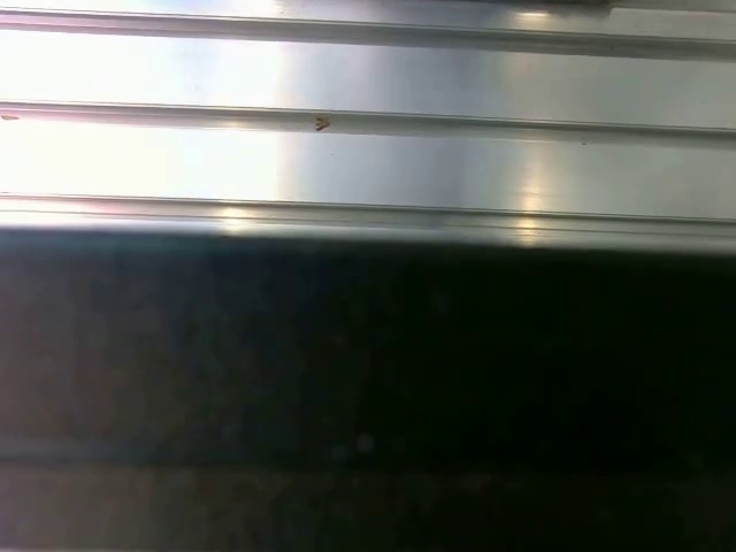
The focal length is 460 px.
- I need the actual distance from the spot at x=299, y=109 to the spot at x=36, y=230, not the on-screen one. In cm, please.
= 11.6
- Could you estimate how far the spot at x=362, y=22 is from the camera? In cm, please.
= 19.7
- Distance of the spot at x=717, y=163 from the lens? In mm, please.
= 195
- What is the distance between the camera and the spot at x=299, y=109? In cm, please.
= 19.5
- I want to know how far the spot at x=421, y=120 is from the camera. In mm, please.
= 197
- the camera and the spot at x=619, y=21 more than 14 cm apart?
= Yes.
